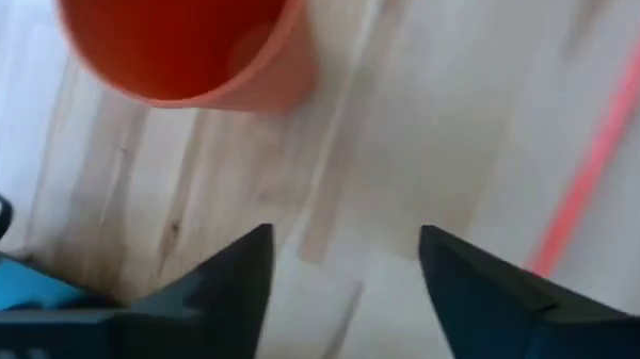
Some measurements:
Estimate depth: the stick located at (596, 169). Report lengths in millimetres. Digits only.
193
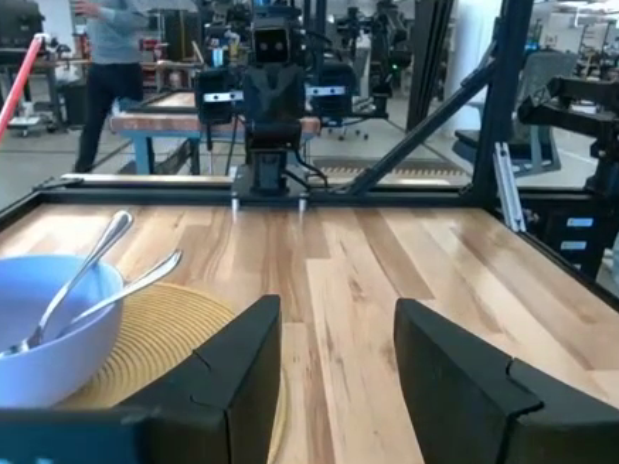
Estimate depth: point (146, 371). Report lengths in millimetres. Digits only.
367
